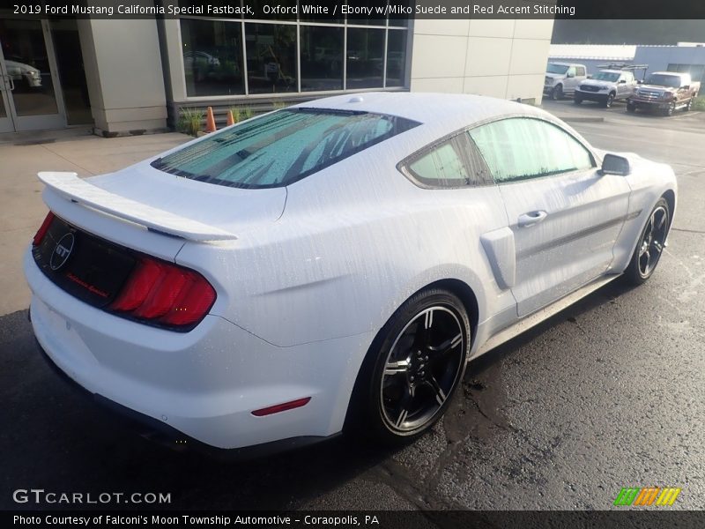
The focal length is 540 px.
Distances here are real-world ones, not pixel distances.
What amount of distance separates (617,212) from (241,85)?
1131cm

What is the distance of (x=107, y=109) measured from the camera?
430 inches

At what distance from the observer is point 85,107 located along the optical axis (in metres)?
12.3

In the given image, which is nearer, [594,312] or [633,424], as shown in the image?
[633,424]

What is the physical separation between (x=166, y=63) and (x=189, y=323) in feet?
36.7

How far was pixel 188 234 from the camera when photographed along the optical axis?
1806 millimetres

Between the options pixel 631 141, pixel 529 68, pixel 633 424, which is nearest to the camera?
pixel 633 424

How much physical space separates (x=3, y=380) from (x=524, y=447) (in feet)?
9.28

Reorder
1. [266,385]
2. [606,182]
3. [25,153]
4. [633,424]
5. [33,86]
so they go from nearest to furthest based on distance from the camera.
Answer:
1. [266,385]
2. [633,424]
3. [606,182]
4. [25,153]
5. [33,86]

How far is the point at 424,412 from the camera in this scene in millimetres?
2660

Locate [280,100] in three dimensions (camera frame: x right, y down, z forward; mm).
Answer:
(-1851, -4235, 13914)

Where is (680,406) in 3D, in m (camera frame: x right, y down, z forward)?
(1.80, 0.78, 2.97)

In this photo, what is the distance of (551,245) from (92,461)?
260 cm

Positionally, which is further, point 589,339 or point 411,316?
point 589,339

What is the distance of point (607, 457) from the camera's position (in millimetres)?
2557

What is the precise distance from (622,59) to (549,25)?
3093cm

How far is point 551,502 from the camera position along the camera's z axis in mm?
2287

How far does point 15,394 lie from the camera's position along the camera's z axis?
114 inches

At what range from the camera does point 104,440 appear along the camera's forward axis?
2.57 meters

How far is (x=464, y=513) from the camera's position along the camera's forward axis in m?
2.23

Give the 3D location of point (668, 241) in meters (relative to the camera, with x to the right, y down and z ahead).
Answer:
(3.41, -0.25, 5.83)

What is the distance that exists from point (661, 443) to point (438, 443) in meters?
1.11

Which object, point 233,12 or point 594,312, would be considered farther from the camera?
point 233,12
